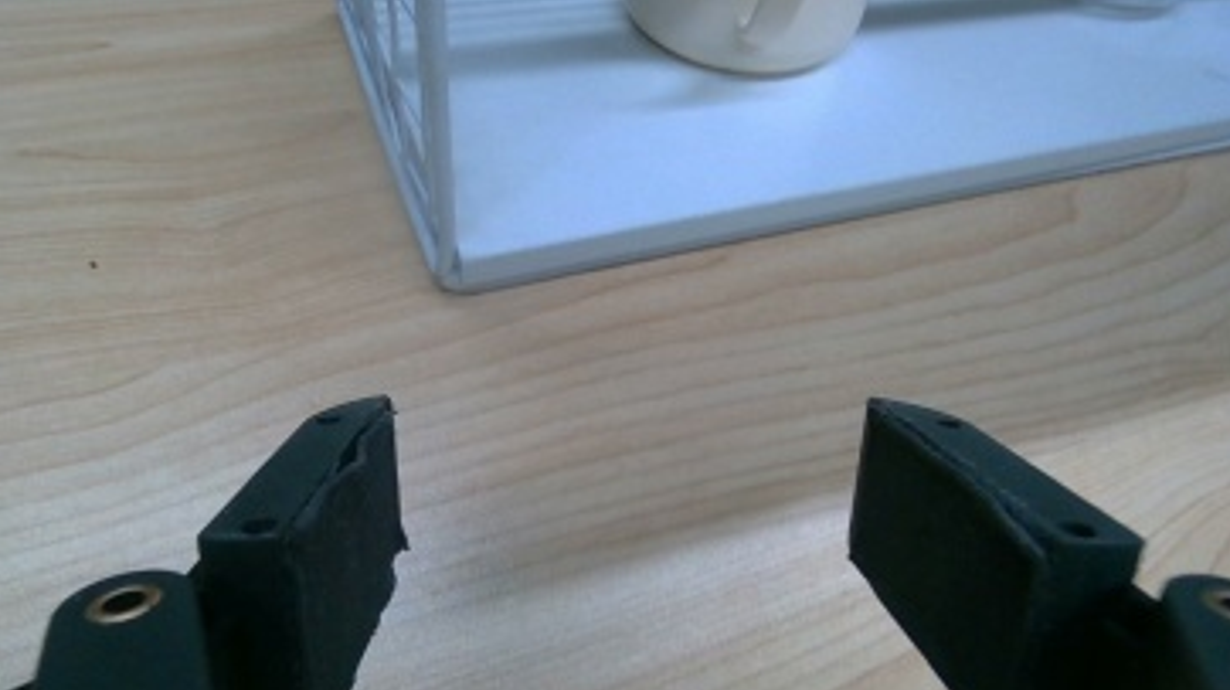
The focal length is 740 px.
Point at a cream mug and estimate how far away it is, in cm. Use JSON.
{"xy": [745, 35], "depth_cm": 23.4}
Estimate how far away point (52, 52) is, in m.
0.249
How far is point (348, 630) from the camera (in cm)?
8.1
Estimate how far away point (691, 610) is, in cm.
15.5
